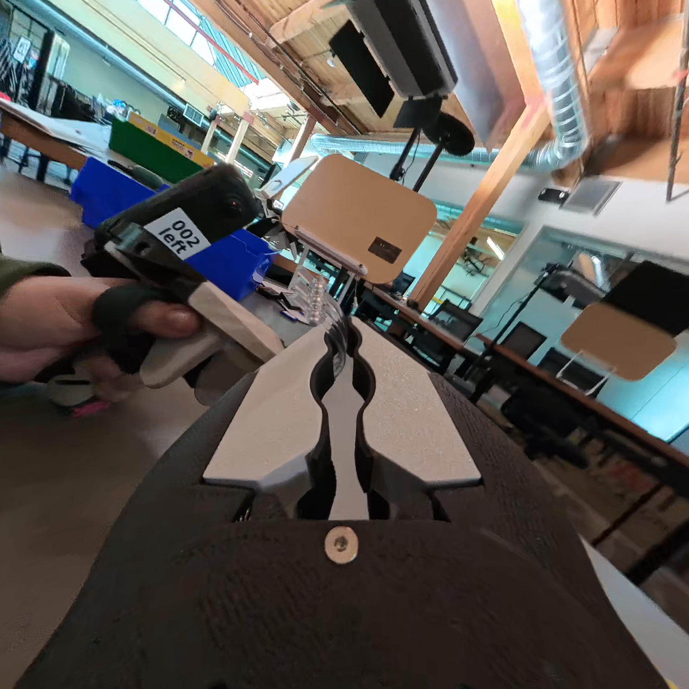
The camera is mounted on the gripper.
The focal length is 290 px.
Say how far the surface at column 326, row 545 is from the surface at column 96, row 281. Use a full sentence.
The surface at column 326, row 545 and the surface at column 96, row 281 sit about 19.1 centimetres from each other.
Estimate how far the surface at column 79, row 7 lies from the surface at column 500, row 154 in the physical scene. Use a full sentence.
Going straight from the surface at column 500, row 154 to the surface at column 79, row 7 covers 635.2 centimetres.
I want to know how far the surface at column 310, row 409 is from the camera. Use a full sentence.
The distance from the camera to the surface at column 310, row 409 is 8.3 centimetres.
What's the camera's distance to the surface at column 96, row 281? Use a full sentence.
The z-distance from the camera to the surface at column 96, row 281 is 16.3 centimetres.
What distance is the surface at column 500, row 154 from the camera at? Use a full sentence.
From the viewpoint of this photo, the surface at column 500, row 154 is 280.1 centimetres away.
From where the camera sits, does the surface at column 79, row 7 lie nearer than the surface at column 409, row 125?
no
